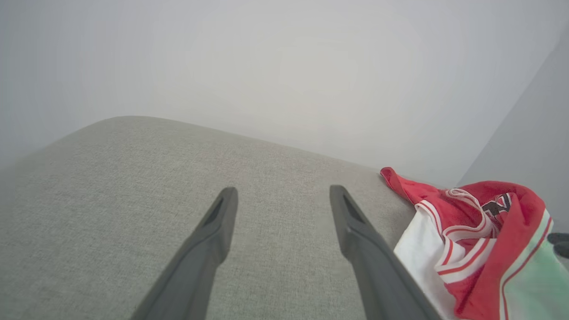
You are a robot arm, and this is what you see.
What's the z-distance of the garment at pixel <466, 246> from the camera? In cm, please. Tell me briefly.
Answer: Looking through the camera, the garment at pixel <466, 246> is about 24.0 centimeters away.
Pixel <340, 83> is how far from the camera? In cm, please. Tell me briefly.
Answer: Along the camera's viewing axis, pixel <340, 83> is 58.2 centimeters out.
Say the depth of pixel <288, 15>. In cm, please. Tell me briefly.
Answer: From the lens, pixel <288, 15> is about 50.7 centimeters away.
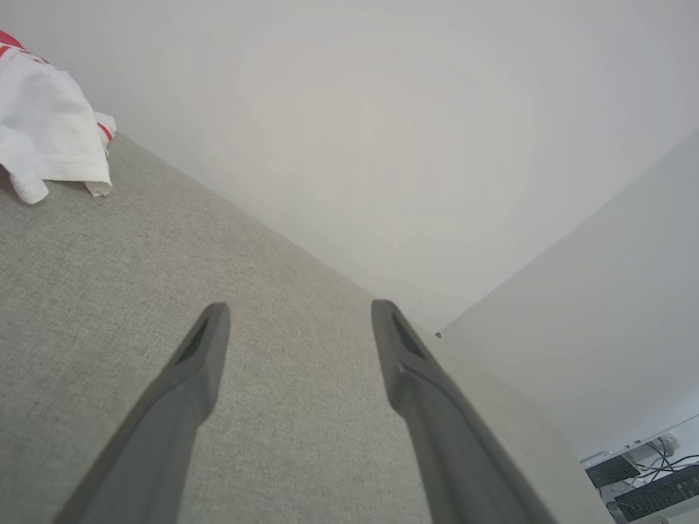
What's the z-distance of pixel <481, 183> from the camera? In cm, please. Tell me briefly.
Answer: Looking through the camera, pixel <481, 183> is about 63.5 centimeters away.
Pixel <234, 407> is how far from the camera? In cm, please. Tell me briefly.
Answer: Along the camera's viewing axis, pixel <234, 407> is 20.8 centimeters out.
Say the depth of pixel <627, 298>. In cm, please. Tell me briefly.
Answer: From the lens, pixel <627, 298> is about 89.5 centimeters away.
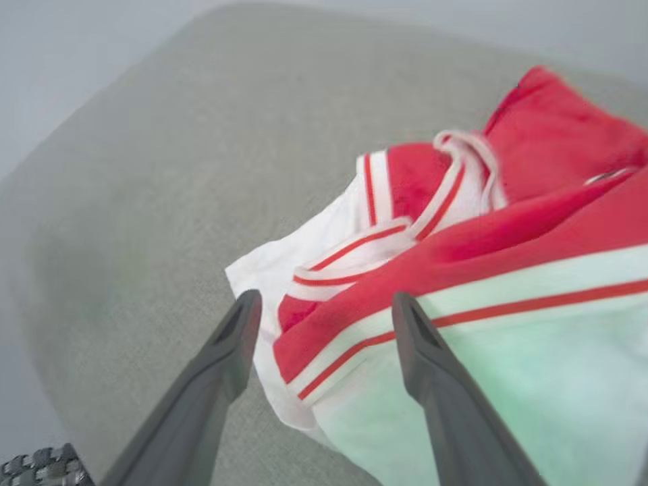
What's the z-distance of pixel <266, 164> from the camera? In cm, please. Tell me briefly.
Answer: Looking through the camera, pixel <266, 164> is about 27.2 centimeters away.
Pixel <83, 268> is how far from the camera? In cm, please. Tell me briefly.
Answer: Along the camera's viewing axis, pixel <83, 268> is 26.5 centimeters out.
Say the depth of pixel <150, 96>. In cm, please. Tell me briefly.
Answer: From the lens, pixel <150, 96> is about 37.2 centimeters away.
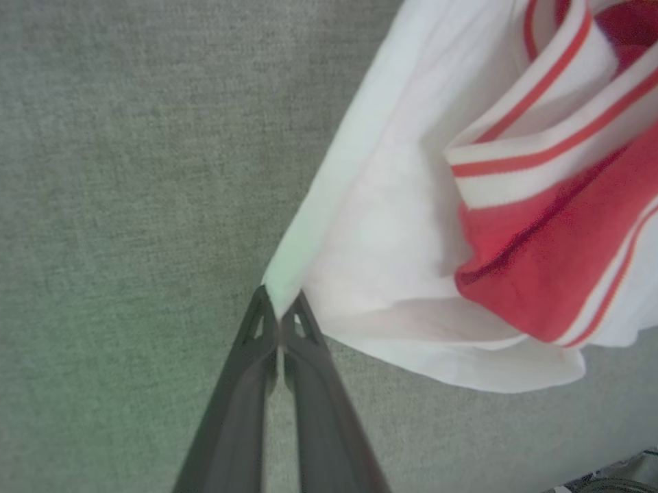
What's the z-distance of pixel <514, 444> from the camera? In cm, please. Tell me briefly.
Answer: Looking through the camera, pixel <514, 444> is about 17.7 centimeters away.
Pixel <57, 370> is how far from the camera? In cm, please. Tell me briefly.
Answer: Along the camera's viewing axis, pixel <57, 370> is 10.8 centimeters out.
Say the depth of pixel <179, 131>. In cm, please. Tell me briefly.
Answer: From the lens, pixel <179, 131> is about 10.4 centimeters away.
